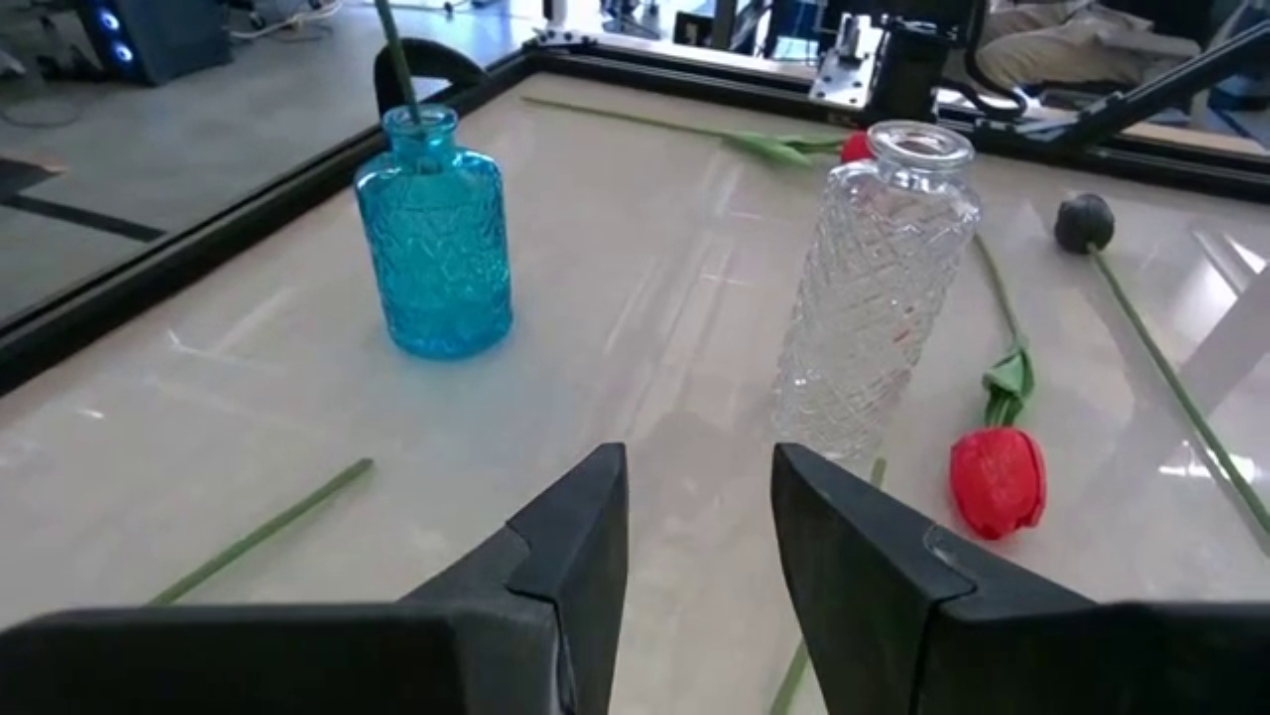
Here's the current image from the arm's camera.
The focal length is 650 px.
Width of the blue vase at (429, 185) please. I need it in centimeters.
Around 6 cm, I'd say.
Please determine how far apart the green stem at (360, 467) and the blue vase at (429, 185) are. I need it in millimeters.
Estimated: 121 mm.
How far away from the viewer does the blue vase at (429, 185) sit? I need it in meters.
About 0.27 m from the camera.
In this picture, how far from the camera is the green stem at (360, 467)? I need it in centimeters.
I'd estimate 26 cm.
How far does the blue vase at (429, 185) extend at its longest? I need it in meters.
around 0.11 m
